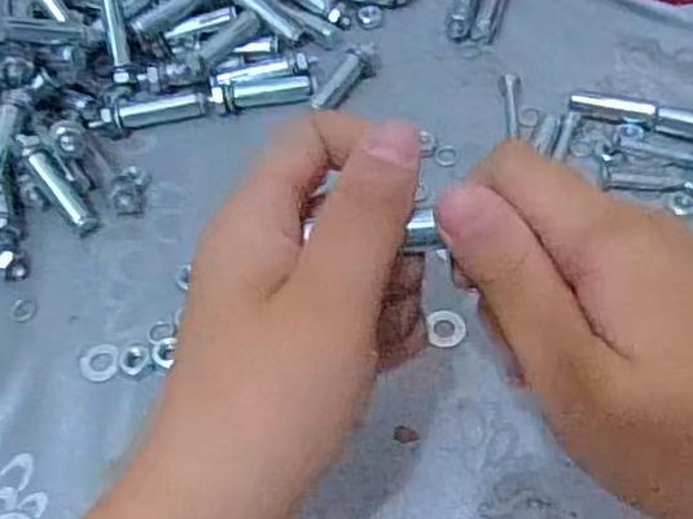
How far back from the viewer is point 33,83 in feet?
1.199

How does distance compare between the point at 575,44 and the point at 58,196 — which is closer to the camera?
the point at 58,196

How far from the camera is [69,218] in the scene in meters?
0.334

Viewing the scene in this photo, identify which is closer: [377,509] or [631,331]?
[631,331]

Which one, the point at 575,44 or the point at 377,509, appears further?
the point at 575,44

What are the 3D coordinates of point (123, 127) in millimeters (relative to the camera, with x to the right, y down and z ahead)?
(-111, -66, 374)

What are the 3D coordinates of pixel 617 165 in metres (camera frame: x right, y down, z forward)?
(0.124, -0.043, 0.343)

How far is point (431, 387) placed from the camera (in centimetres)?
27.9

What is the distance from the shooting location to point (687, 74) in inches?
14.70

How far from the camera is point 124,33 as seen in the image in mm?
389

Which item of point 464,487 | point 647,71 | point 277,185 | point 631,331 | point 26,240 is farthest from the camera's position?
point 647,71

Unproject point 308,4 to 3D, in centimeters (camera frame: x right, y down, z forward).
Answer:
(-2.1, -14.0, 41.2)

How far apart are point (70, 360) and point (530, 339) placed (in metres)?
0.199

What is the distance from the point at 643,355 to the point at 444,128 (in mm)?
215

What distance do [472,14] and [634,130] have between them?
0.111 metres

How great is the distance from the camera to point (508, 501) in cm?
25.7

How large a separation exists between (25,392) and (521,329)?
0.204 meters

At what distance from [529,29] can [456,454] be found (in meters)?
0.246

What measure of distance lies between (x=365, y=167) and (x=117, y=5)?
0.258 meters

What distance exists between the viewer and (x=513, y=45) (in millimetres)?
400

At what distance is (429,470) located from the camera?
10.47 inches

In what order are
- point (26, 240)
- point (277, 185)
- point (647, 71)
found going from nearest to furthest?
point (277, 185) < point (26, 240) < point (647, 71)

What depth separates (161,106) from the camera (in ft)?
1.246
